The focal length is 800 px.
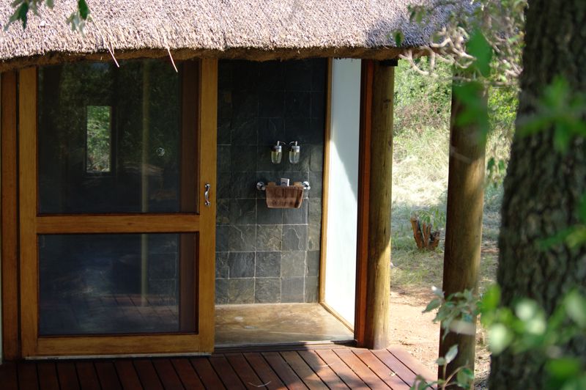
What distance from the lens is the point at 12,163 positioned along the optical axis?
435 centimetres

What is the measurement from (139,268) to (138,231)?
9.3 inches

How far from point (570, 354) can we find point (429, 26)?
3270mm

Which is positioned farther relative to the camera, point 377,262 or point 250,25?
point 377,262

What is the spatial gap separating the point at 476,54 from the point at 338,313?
16.6 ft

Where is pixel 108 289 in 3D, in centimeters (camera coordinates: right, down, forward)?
(-106, 54, 456)

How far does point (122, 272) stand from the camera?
15.0 feet

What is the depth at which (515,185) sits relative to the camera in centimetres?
128

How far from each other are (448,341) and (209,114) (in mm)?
1803

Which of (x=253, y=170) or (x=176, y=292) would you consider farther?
(x=253, y=170)

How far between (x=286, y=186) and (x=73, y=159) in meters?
1.86

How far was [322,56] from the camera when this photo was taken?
421 centimetres

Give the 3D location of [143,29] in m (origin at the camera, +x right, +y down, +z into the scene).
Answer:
(-0.74, -0.81, 3.92)

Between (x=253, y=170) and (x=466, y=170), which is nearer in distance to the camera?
(x=466, y=170)

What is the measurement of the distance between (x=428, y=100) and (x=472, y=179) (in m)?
7.21

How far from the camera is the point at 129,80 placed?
4484mm

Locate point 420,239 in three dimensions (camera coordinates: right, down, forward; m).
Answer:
(1.30, 0.45, 8.14)

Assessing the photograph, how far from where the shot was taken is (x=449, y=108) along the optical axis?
1069 centimetres

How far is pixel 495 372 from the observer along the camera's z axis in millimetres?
1356

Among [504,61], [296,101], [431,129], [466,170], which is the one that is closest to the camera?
[504,61]

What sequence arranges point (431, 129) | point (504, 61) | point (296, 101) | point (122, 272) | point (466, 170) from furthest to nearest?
point (431, 129)
point (296, 101)
point (122, 272)
point (466, 170)
point (504, 61)

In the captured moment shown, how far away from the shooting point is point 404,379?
4.48 meters

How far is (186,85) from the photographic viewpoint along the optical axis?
4539 millimetres
